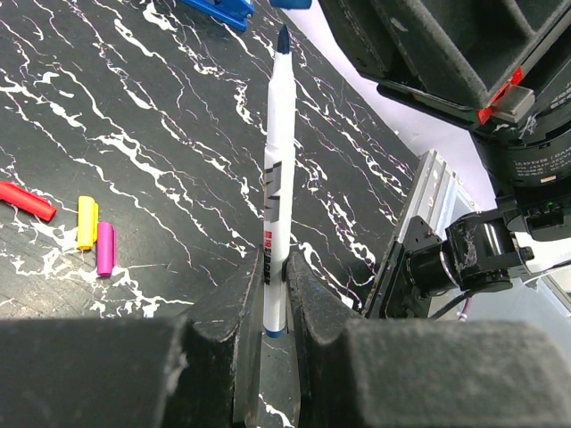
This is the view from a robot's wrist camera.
From where the picture was taken, the spot at 37,209 is about 25.6 cm away.
Taking depth into account, the spot at 551,301 and the spot at 265,282 are 82.1 cm apart.
In this photo, of the spot at 333,103 and the spot at 265,282, the one closer to the camera is the spot at 265,282.
As far as I can tell, the spot at 143,51 is 38.0 cm from the camera.
The estimated depth of the spot at 157,122 from the camera is 35.4 cm.
Along the optical axis, the spot at 551,301 lies beyond the spot at 23,74 by 41.9 cm.
The spot at 37,209 and the spot at 143,51 sit about 21.7 cm from each other.
